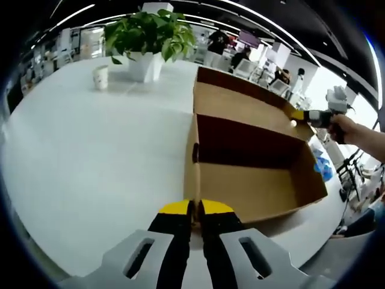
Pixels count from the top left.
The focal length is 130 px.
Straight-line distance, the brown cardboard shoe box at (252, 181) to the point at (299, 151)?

It comes to 15.4 cm.

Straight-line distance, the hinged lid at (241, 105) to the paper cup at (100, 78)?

It comes to 46.5 cm.

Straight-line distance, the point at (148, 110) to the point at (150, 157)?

It comes to 15.4 cm.

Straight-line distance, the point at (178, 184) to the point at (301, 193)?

It comes to 28.3 cm.

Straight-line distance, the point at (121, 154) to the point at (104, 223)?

It comes to 13.2 cm.

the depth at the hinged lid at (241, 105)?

The depth is 26.4 cm.

